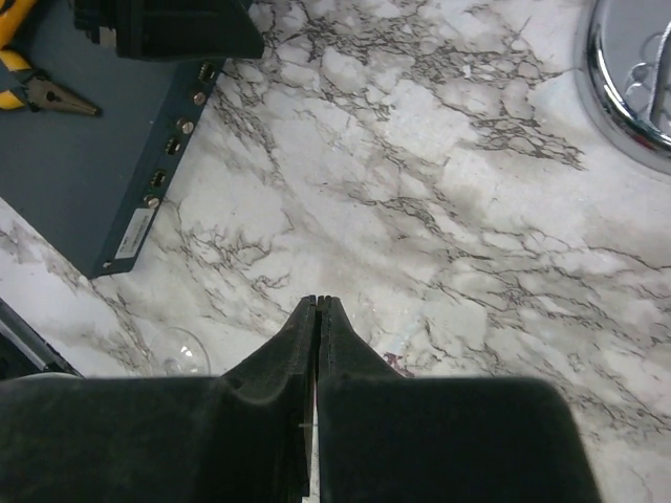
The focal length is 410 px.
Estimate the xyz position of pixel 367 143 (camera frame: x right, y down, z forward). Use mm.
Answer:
(20, -77, 284)

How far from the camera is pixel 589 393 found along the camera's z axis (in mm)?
246

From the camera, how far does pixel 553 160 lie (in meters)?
0.244

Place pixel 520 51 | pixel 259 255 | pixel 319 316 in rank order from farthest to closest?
pixel 259 255 → pixel 520 51 → pixel 319 316

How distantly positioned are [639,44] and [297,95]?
21.1cm

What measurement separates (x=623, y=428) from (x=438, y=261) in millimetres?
146

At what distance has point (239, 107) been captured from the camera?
12.57 inches

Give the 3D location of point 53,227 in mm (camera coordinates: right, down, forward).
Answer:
(-240, -22, 342)

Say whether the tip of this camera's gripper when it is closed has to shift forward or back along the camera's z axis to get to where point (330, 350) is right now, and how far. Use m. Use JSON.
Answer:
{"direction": "back", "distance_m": 0.054}

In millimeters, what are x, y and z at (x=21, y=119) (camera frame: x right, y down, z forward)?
(-271, -115, 347)

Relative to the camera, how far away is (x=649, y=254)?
230 mm

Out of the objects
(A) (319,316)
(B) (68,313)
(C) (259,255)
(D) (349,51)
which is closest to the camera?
(A) (319,316)

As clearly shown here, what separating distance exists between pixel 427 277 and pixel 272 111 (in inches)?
6.62

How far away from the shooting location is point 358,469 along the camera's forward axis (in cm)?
2.9

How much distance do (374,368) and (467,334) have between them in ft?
0.666

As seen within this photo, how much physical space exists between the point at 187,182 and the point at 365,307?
183 mm

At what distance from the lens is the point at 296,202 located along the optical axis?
0.308 meters

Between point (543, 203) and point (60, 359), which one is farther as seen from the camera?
point (60, 359)

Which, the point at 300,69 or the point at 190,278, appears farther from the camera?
the point at 190,278

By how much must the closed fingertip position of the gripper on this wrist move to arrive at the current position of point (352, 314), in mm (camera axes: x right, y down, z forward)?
(16, 24, 149)

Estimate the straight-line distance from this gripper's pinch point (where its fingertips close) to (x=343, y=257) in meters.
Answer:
0.150

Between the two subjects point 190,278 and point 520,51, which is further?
point 190,278

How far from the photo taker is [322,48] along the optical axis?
29.1 cm

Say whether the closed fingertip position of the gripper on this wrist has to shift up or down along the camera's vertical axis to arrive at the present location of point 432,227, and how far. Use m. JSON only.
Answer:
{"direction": "up", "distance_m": 0.037}

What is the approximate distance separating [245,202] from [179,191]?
2.64 inches

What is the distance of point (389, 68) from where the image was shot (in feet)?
0.902

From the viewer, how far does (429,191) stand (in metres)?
0.272
